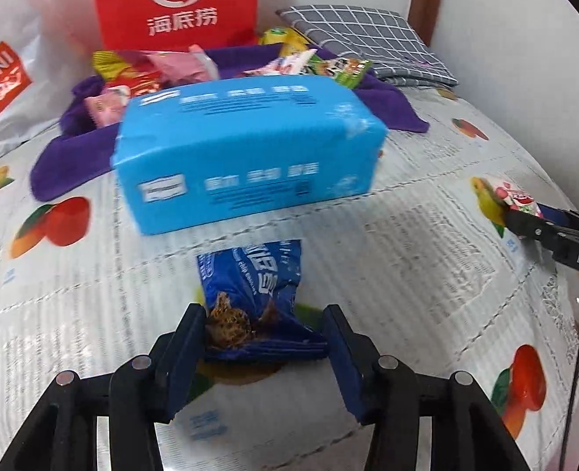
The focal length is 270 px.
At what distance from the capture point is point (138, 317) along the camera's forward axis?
0.115 meters

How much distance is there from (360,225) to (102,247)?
0.531 ft

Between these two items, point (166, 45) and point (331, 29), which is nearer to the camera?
point (166, 45)

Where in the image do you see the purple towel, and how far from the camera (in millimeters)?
(65, 161), 152 millimeters

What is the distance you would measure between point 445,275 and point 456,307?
0.023 metres

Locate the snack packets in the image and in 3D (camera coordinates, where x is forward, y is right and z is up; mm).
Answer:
[179, 67], at (187, -90, 147)

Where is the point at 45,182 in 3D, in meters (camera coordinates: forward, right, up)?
(0.148, -0.194, 0.045)

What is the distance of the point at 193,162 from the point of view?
12.3 centimetres

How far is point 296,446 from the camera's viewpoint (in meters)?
0.086

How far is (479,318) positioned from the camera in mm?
128

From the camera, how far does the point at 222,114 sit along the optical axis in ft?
0.418

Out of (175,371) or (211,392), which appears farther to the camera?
(211,392)

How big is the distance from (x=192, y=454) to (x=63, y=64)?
419 millimetres

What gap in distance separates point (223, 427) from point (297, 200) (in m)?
0.131

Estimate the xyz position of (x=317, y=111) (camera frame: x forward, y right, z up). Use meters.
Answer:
(0.139, 0.017, 0.069)

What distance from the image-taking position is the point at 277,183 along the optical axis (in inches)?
5.96

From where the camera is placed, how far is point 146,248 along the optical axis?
0.141m

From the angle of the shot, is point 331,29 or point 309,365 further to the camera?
point 331,29

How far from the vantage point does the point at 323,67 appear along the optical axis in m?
0.247
